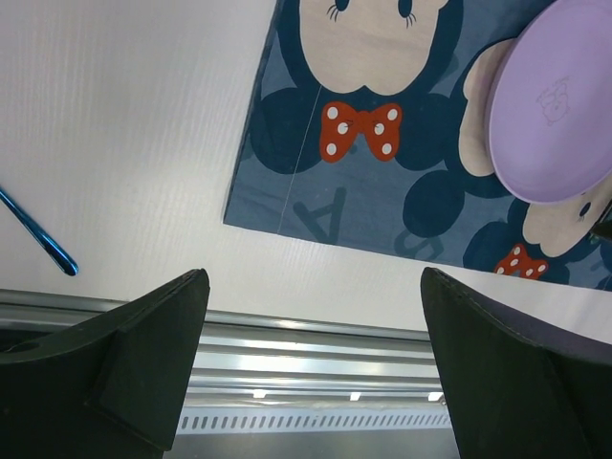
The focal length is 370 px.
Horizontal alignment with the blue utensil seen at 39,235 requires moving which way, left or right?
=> left
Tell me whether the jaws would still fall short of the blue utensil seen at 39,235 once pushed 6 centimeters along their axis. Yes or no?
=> yes
